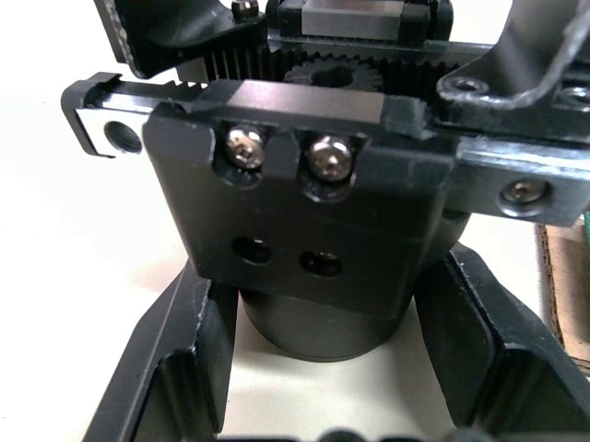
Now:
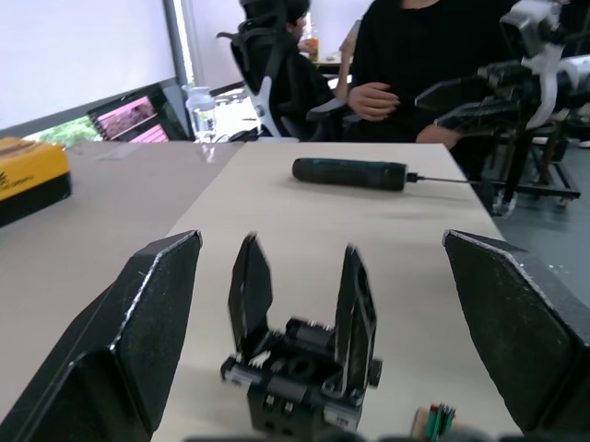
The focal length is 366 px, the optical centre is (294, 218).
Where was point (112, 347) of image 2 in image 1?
on the gripper
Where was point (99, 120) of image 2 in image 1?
out of view
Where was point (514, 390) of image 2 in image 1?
on the gripper
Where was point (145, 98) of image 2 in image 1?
out of view
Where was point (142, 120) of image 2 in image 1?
out of view
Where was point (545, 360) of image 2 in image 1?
on the gripper
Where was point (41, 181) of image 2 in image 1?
out of view
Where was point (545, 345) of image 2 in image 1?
on the gripper
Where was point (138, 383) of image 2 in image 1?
on the gripper
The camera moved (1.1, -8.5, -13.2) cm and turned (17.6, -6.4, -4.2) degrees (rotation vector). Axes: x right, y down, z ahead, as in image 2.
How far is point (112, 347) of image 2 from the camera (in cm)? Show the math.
Match in image 1: it moves with the camera, so can't triangulate
Estimated depth: about 5.7 cm
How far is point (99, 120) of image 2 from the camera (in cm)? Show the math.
Match in image 1: out of view, so can't triangulate
Estimated depth: about 85.7 cm
